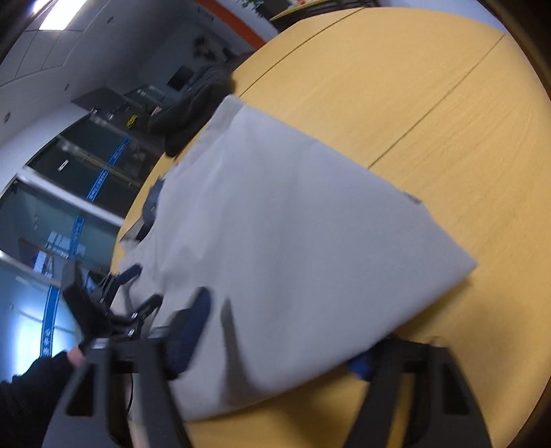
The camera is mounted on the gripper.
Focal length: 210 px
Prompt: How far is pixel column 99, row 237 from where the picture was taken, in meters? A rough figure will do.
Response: 1.82 meters.

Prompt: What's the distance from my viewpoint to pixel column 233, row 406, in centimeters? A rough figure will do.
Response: 9 centimeters.

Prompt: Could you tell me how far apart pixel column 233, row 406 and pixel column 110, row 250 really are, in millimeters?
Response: 2618 millimeters.

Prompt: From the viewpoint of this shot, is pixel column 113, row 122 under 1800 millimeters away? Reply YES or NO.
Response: NO.

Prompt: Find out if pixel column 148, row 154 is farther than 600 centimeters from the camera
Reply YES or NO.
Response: NO.

